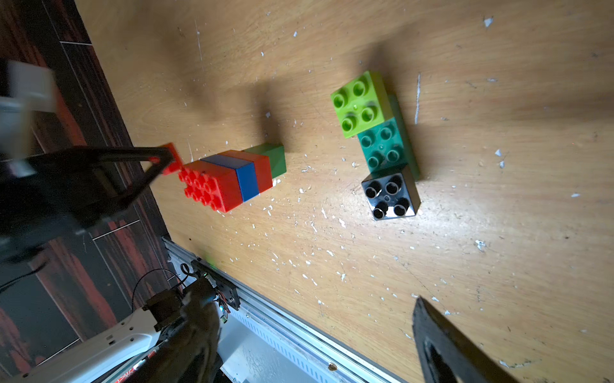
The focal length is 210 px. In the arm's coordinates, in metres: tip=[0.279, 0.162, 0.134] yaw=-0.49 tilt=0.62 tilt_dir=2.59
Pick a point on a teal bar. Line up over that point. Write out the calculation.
Teal bar: at (387, 146)
Where the gripper would land: (381, 221)
Offset right in the image ≈ -0.009 m (measured in the arm's xy plane; from this camera angle, the point appears right of the landing spot)
Offset up in the image ≈ 0.047 m
Image right, in the arm's axes = (cos(yaw), sin(yaw)) = (cos(-0.49), sin(-0.49)) = (0.882, -0.471)
Image up, in the arm's axes = (-sin(yaw), cos(yaw)) = (0.471, 0.882)
Move = offset right × image right + offset up × image up = -0.009 × (0.882, -0.471) + 0.047 × (0.471, 0.882) = (0.014, 0.046) m
New position = tip + move = (0.279, 0.162) + (0.014, 0.046) = (0.293, 0.208) m
Distance to move = √(0.014² + 0.046²) = 0.048 m
Lined up before moving (within 0.02 m)? 0.048 ≥ 0.02, so no
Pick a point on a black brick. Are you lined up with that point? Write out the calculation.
Black brick: at (389, 194)
Where the gripper would land: (381, 221)
Offset right in the image ≈ 0.002 m
Offset up in the image ≈ 0.022 m
Image right, in the arm's axes = (cos(yaw), sin(yaw)) = (cos(-0.49), sin(-0.49)) = (0.882, -0.471)
Image up, in the arm's axes = (-sin(yaw), cos(yaw)) = (0.471, 0.882)
Move = offset right × image right + offset up × image up = 0.002 × (0.882, -0.471) + 0.022 × (0.471, 0.882) = (0.012, 0.018) m
New position = tip + move = (0.279, 0.162) + (0.012, 0.018) = (0.291, 0.180) m
Distance to move = √(0.012² + 0.018²) = 0.022 m
Lined up (within 0.02 m)? 0.022 ≥ 0.02, so no
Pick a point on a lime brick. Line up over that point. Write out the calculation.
Lime brick: at (359, 103)
Where the gripper would land: (381, 221)
Offset right in the image ≈ -0.026 m
Offset up in the image ≈ 0.076 m
Image right, in the arm's axes = (cos(yaw), sin(yaw)) = (cos(-0.49), sin(-0.49)) = (0.882, -0.471)
Image up, in the arm's axes = (-sin(yaw), cos(yaw)) = (0.471, 0.882)
Move = offset right × image right + offset up × image up = -0.026 × (0.882, -0.471) + 0.076 × (0.471, 0.882) = (0.013, 0.079) m
New position = tip + move = (0.279, 0.162) + (0.013, 0.079) = (0.292, 0.241) m
Distance to move = √(0.013² + 0.079²) = 0.080 m
Lined up before moving (within 0.02 m)? 0.080 ≥ 0.02, so no
